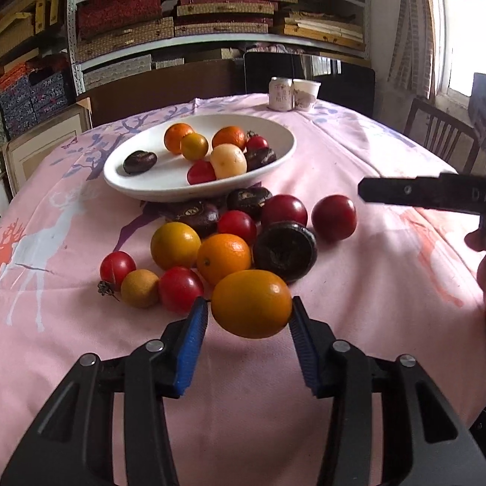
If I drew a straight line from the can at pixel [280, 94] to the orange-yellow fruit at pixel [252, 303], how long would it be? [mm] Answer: 568mm
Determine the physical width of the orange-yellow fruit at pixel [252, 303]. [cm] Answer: 3.8cm
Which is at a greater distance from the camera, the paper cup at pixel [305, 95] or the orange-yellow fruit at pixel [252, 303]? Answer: the paper cup
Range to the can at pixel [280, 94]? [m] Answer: 0.486m
